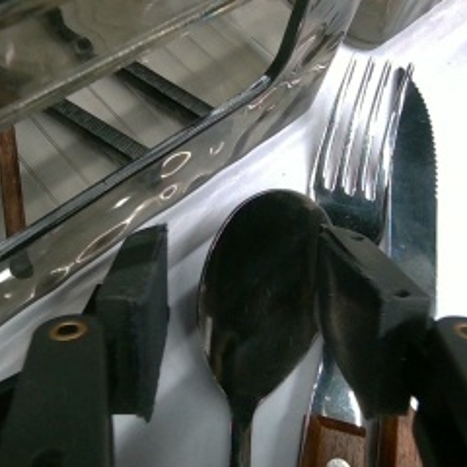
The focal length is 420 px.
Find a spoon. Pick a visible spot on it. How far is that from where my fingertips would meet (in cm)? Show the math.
Where the fingertips would meet: pixel (242, 261), depth ≈ 11.4 cm
Spoon: pixel (255, 322), depth ≈ 8.2 cm
Forward = object depth - fingertip depth = 8.2 - 11.4 = -3.2 cm
Right of the fingertips ≈ 0.0 cm
Down from the fingertips ≈ 1.0 cm
Straight-line distance = √(forward² + right² + down²) = √((-3.2)² + 0.0² + 1.0²) = 3.4 cm
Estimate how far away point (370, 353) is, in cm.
6.8
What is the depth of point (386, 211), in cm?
12.7
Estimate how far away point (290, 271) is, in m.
0.084
